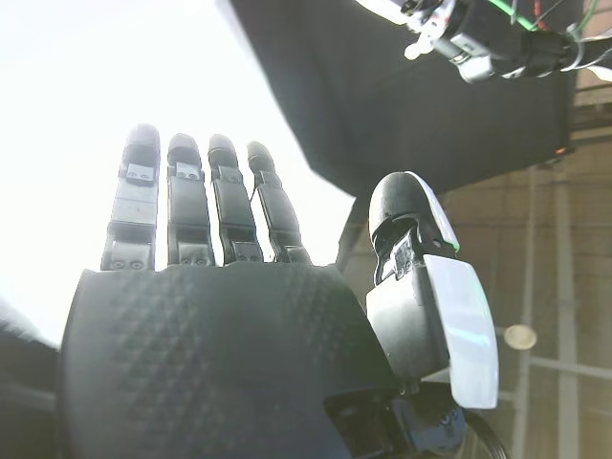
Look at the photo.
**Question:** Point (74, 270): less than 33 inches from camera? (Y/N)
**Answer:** Y

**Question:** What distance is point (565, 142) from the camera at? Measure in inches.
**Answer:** about 39.5 inches

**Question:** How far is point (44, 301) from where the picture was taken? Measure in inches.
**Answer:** about 14.3 inches

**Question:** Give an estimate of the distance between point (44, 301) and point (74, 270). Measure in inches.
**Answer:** about 1.9 inches

